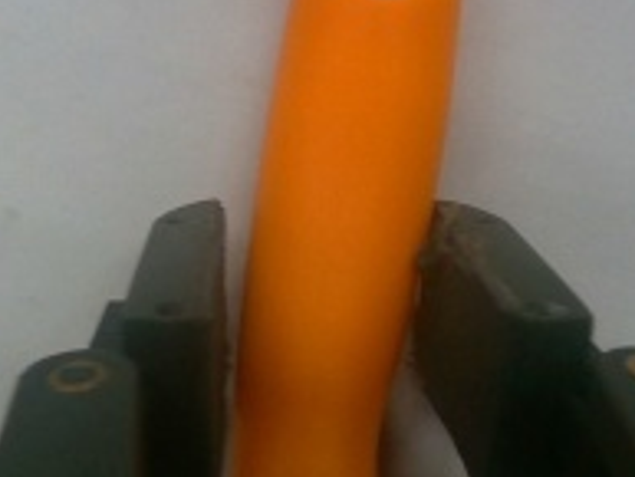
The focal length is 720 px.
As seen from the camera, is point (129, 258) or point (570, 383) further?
point (129, 258)

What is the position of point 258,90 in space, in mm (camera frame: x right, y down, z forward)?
(-10, -24, 116)

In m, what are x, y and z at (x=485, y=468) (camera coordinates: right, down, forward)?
(0.018, 0.025, 0.077)

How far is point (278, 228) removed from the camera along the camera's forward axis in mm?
97

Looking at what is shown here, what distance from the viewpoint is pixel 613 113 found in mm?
118

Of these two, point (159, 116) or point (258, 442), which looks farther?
point (159, 116)

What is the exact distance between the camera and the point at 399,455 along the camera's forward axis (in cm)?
10.6

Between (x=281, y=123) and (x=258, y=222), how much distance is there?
17 mm

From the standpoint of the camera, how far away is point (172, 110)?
0.12 meters

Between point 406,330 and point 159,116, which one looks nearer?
point 406,330

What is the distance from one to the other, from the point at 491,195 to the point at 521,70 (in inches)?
0.86

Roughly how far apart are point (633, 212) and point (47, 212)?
0.301 ft

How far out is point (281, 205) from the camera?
98 millimetres

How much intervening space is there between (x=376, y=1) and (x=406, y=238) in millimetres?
36

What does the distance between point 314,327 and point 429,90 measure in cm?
3.9

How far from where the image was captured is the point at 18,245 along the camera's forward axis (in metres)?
0.11

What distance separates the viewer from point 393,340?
91 mm

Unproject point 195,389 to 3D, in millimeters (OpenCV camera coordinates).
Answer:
(-12, 15, 70)

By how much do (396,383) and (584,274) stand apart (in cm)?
3.4

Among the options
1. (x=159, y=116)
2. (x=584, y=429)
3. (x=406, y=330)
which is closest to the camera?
(x=584, y=429)

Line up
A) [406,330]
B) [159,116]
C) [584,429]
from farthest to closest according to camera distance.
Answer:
1. [159,116]
2. [406,330]
3. [584,429]

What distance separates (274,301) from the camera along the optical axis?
3.58 inches

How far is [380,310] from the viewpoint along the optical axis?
0.09 metres
